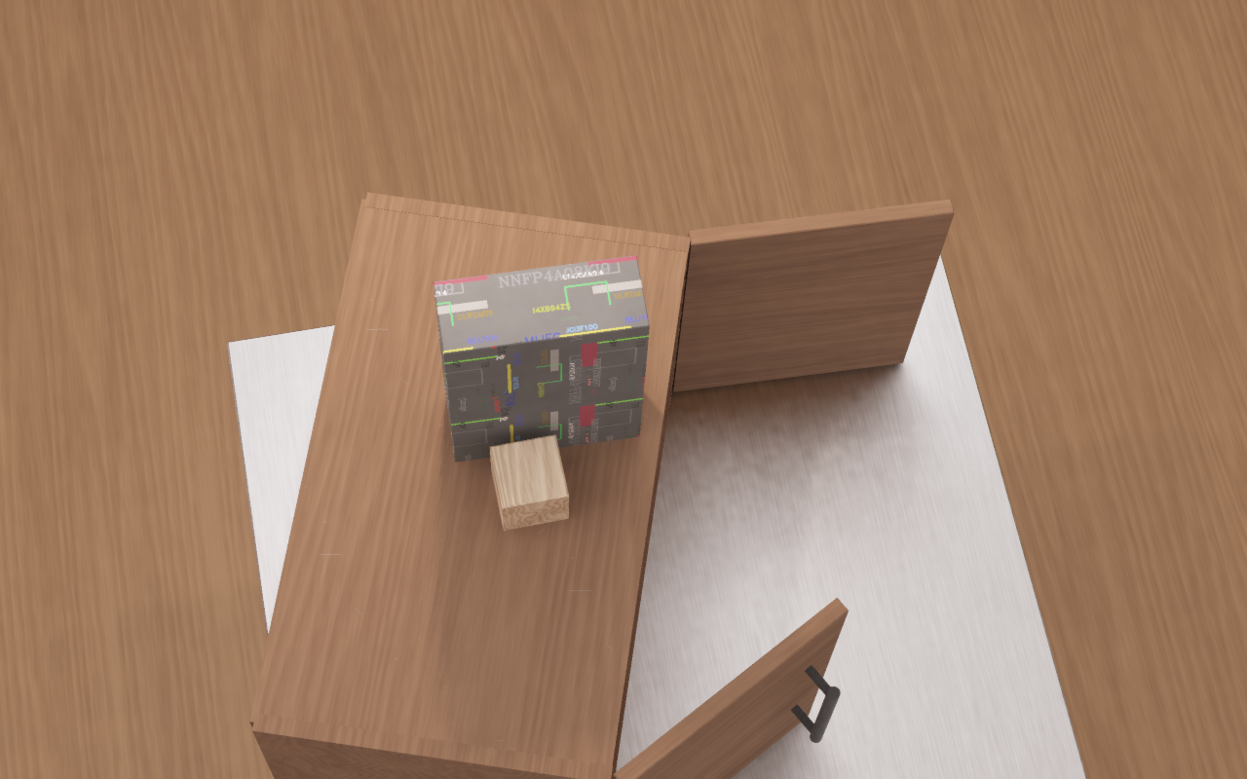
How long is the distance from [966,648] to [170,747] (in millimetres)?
1159

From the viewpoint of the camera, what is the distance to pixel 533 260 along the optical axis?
1886 mm

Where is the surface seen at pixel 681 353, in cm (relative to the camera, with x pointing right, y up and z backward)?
(5.4, 3.3, -209.9)

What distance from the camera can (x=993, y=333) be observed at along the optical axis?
10.092 ft

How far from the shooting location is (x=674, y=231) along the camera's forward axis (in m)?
3.125

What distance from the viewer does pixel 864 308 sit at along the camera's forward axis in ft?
6.778

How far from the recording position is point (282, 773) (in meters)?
1.834

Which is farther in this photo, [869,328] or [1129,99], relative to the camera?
[1129,99]

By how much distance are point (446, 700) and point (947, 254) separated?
1565 mm

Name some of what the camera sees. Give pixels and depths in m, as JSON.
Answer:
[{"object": "cube", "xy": [529, 482], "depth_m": 1.750}]

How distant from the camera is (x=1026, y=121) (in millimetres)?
3212

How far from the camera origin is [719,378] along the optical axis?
7.101ft

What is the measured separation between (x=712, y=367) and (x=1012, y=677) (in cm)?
39.9

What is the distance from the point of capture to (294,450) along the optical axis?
214.6 centimetres

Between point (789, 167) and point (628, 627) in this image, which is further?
point (789, 167)

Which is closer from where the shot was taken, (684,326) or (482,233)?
(482,233)

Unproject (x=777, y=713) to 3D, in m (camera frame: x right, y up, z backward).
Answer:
(0.131, -0.275, -1.924)

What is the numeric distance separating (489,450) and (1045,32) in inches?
68.17
